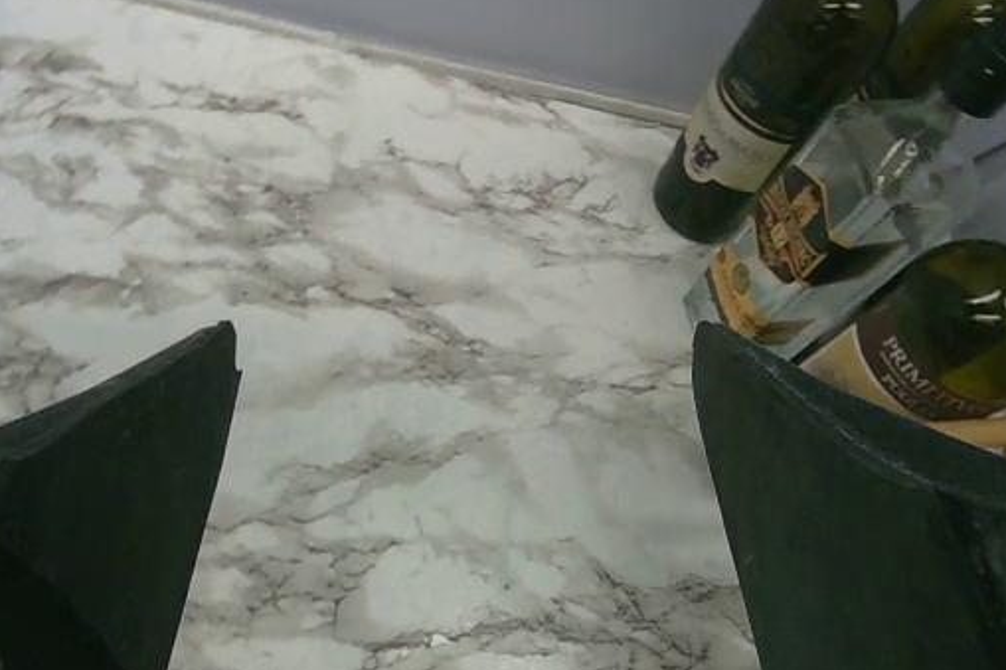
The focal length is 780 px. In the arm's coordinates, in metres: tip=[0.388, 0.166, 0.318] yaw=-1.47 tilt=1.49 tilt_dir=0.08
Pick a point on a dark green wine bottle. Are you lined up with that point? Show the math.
Dark green wine bottle: pixel (967, 0)
Spot straight below the gripper: (374, 623)
Gap right in the image ≈ 0.302 m
Gap up in the image ≈ 0.297 m
Image right, in the arm's axes = (cos(yaw), sin(yaw)) = (cos(-1.47), sin(-1.47)) = (0.101, -0.995)
Image up, in the arm's axes = (-sin(yaw), cos(yaw)) = (0.995, 0.101)
Move = gap right × image right + gap up × image up = 0.302 × (0.101, -0.995) + 0.297 × (0.995, 0.101) = (0.326, -0.270) m
Target = tip + move = (0.388, 0.166) + (0.326, -0.270) = (0.714, -0.104) m
Length of the move = √(0.326² + (-0.270)²) = 0.423 m
Lined up (within 0.02 m)? 0.423 ≥ 0.02, so no
